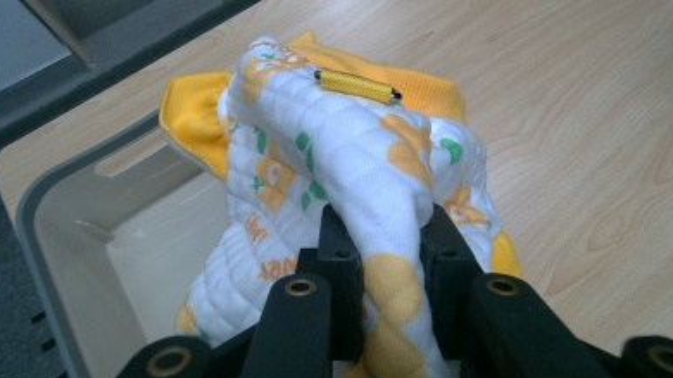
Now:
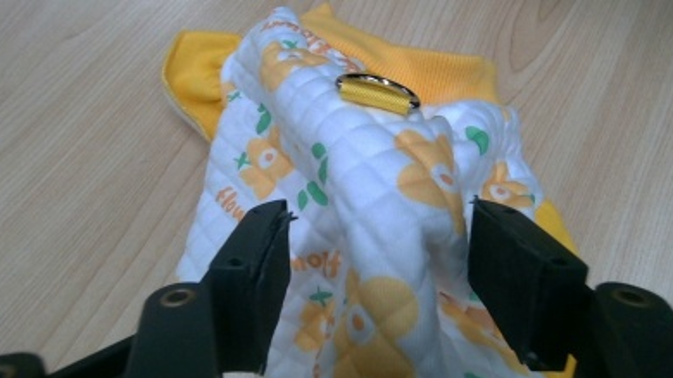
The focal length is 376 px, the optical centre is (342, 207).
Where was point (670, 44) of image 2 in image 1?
out of view
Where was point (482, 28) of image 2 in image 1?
[661, 137]
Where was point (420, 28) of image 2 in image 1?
[622, 127]
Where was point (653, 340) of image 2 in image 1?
on the gripper
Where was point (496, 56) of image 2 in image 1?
[665, 154]
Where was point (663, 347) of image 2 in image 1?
on the gripper
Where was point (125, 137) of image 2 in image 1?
hidden
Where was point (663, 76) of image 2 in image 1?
out of view
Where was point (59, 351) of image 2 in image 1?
hidden
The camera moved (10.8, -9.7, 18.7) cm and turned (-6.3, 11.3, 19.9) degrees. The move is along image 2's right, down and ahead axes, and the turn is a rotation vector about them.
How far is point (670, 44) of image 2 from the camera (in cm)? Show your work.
Same point in image 1: out of view, so can't triangulate
Depth by eye: about 20.4 cm
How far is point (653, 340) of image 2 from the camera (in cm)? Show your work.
Same point in image 1: it moves with the camera, so can't triangulate
Depth by eye: about 5.5 cm
